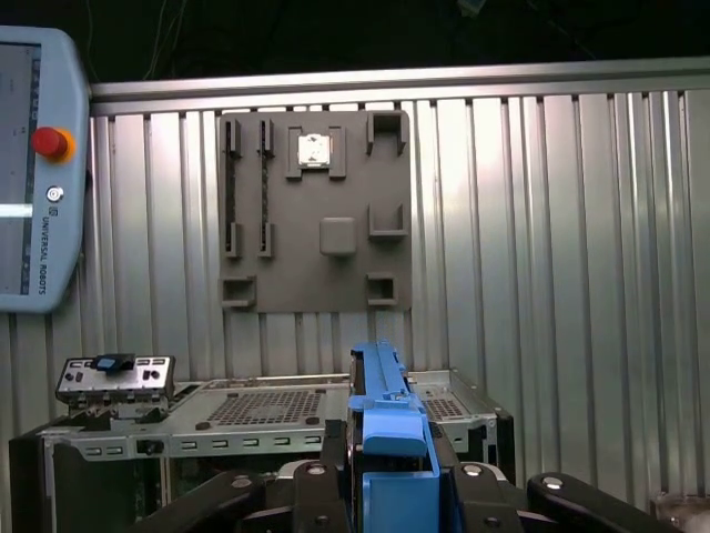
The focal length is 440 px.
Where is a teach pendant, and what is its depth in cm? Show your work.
Pixel: (33, 189)
Edge pixels: (44, 28), (44, 312)
Size in pixels = 312 - 28 = 284 px
True size ≈ 29.4 cm
Distance = focal length × true size / size in pixels = 440 × 29.4 / 284 = 45.5 cm
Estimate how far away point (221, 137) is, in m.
0.453
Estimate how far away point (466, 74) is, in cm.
48.5
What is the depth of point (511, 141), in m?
0.486
